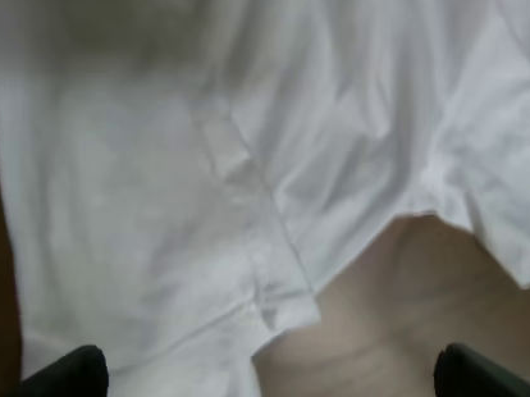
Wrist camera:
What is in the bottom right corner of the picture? It is a dark gripper fingertip.
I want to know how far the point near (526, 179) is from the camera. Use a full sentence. From the lens, the point near (526, 179) is about 26.6cm away.
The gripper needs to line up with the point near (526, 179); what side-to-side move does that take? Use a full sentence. The side-to-side move that centers the gripper on the point near (526, 179) is 16.4cm right.
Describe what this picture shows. A rumpled white cloth with seams and folds lies on a beige surface, with two dark gripper tips at the bottom corners.
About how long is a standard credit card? About 8.6 centimetres.
